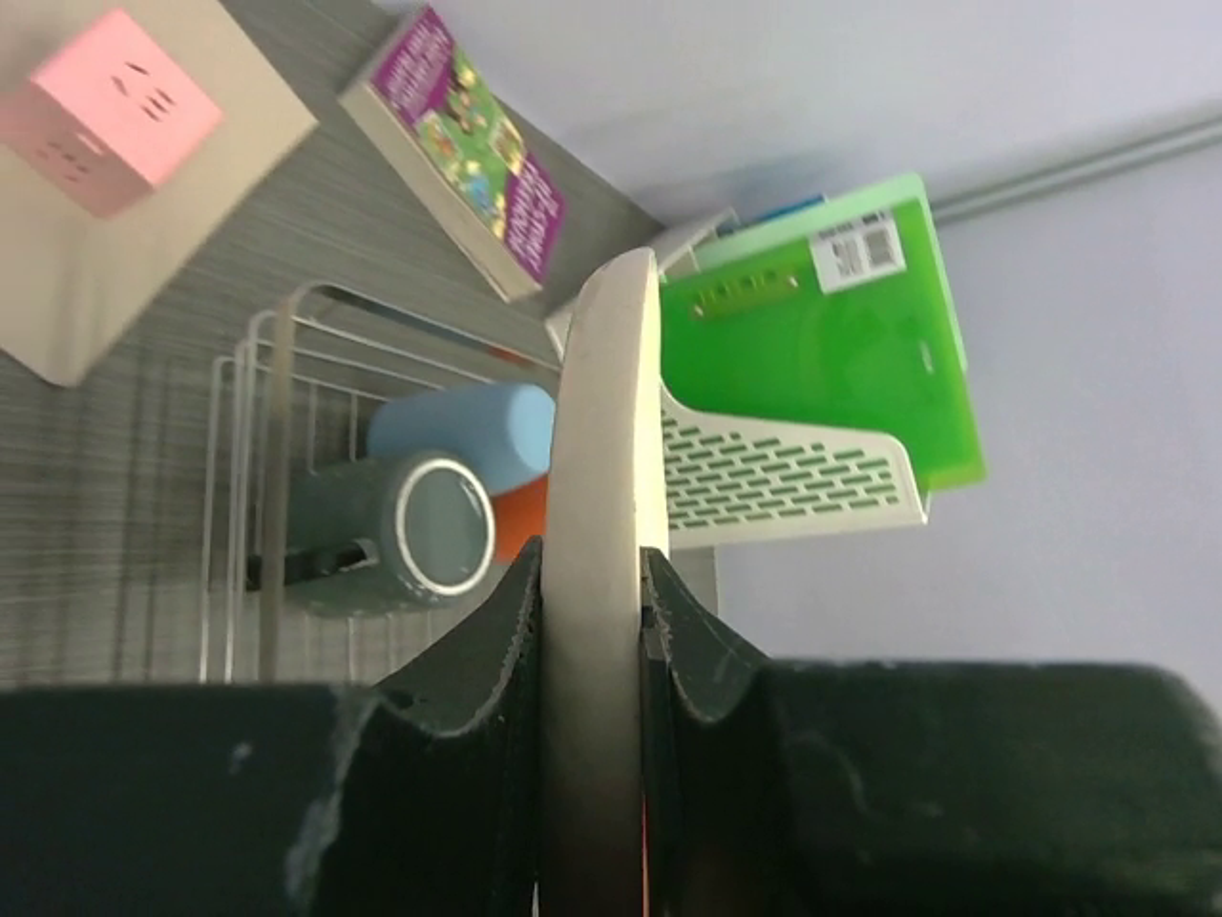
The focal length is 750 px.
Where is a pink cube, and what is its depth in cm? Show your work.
Position in the image: (107, 115)
Edges: (46, 176), (166, 56)
Apparent size = √((166 − 46)² + (176 − 56)²) = 170 px
True size ≈ 8.0 cm
Distance = focal length × true size ÷ apparent size = 750 × 8.0 ÷ 170 = 35.3 cm
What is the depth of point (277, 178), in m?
0.466
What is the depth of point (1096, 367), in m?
0.773
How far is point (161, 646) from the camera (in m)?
0.368
